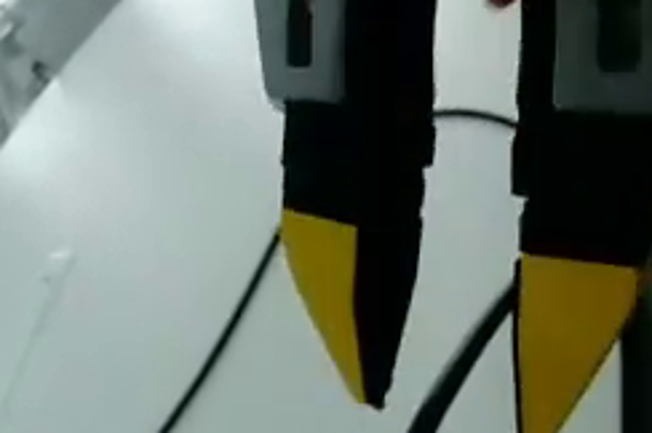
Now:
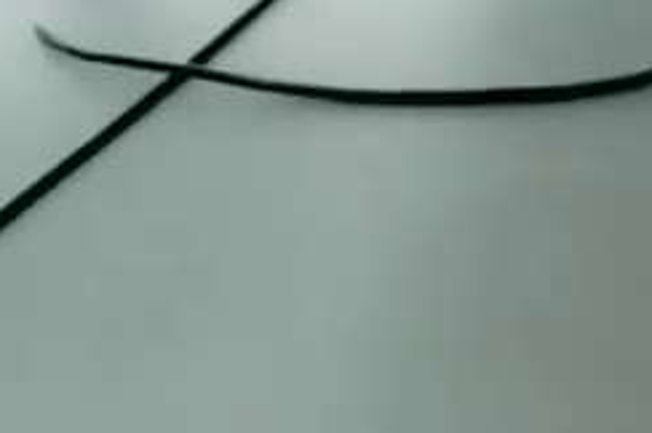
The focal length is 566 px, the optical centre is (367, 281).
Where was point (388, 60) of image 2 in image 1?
hidden
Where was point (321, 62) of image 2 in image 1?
hidden
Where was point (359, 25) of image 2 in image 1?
hidden
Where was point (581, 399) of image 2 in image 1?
out of view
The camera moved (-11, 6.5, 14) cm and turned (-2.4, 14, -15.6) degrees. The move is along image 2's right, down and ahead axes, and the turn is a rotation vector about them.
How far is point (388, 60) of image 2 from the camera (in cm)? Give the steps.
In image 1: hidden, so can't triangulate
Depth ≈ 24.7 cm
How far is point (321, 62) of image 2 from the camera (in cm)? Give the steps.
In image 1: hidden, so can't triangulate
Depth ≈ 24.8 cm
